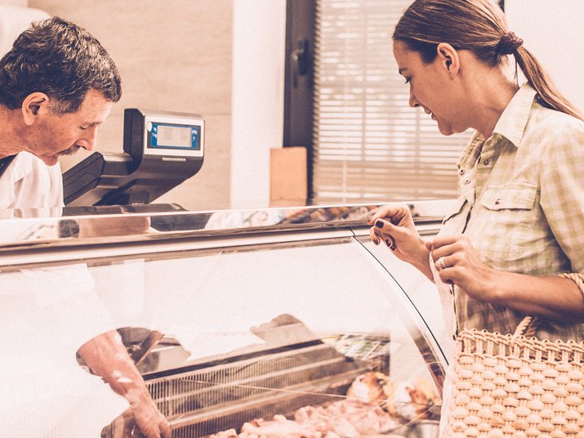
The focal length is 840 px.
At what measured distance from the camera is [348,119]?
3.98 meters

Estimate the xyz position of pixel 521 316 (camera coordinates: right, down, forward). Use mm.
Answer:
(388, 167, 1479)

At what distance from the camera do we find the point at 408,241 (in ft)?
5.47

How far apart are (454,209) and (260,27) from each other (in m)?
2.43

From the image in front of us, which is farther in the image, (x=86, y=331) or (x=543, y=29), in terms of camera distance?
(x=543, y=29)

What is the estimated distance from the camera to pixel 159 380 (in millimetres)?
1801

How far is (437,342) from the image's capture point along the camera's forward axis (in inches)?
83.9

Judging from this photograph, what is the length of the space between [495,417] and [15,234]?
78 cm

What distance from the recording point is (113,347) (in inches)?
65.0

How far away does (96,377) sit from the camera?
5.29 feet

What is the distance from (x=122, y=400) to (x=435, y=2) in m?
0.96

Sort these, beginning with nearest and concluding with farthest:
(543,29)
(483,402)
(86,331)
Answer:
1. (483,402)
2. (86,331)
3. (543,29)

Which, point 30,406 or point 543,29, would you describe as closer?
point 30,406

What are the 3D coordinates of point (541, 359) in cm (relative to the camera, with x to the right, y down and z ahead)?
(38, 21, 133)

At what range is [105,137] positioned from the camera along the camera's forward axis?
3895mm

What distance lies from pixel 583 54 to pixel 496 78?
2.02 meters

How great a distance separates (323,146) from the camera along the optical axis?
4.01m

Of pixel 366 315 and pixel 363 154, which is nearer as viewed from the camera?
pixel 366 315

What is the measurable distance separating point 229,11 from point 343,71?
0.62 meters

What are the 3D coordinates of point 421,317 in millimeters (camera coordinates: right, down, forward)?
(316, 244, 2121)

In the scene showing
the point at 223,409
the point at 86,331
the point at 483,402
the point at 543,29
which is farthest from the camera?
the point at 543,29

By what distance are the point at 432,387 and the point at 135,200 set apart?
3.43ft

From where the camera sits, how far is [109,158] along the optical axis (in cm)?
237
